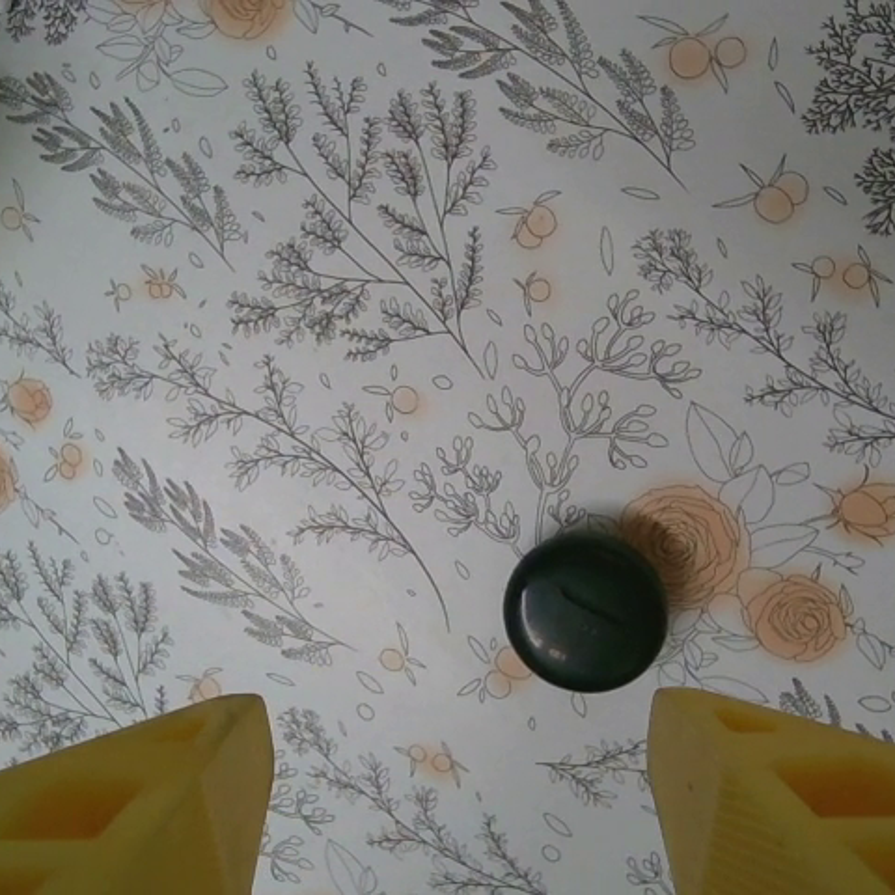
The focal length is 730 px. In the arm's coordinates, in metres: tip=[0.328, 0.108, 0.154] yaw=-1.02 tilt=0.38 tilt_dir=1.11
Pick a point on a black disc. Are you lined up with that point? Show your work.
Black disc: pixel (586, 612)
Spot straight below the gripper: (546, 508)
Error right in the image ≈ 0.014 m
Error up in the image ≈ -0.027 m
Image right, in the arm's axes = (cos(yaw), sin(yaw)) = (cos(-1.02), sin(-1.02)) = (0.523, -0.852)
Image up, in the arm's axes = (-sin(yaw), cos(yaw)) = (0.852, 0.523)
Move = error right × image right + error up × image up = 0.014 × (0.523, -0.852) + (-0.027) × (0.852, 0.523) = (-0.016, -0.026) m
Target = tip + move = (0.328, 0.108) + (-0.016, -0.026) = (0.312, 0.082) m
Length of the move = √((-0.016)² + (-0.026)²) = 0.031 m
Lined up (within 0.02 m)? 0.031 ≥ 0.02, so no
